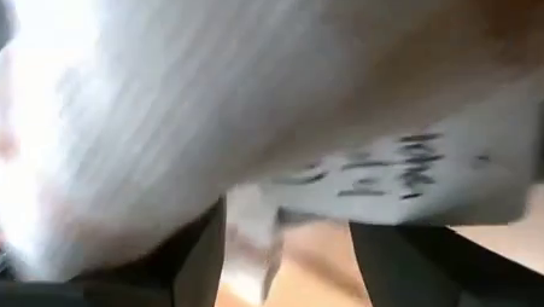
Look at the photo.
> Estimate the distance between the camera and the surface at (216, 302). Use centimetres.
25.1
> Which is at less depth: the surface at (370, 248) or the surface at (45, 247)?
surface at (45, 247)
> If I'm looking through this camera, how far away is the surface at (110, 242)? Use centimetres.
6.9
> What's the z-distance of the surface at (448, 272) from the camera? Use centimetres.
6.6
> Looking at this photo, what's the depth of the surface at (205, 224)? Use centimetres.
7.8
> Is the surface at (380, 212) in excess of 4cm from the lens?
yes
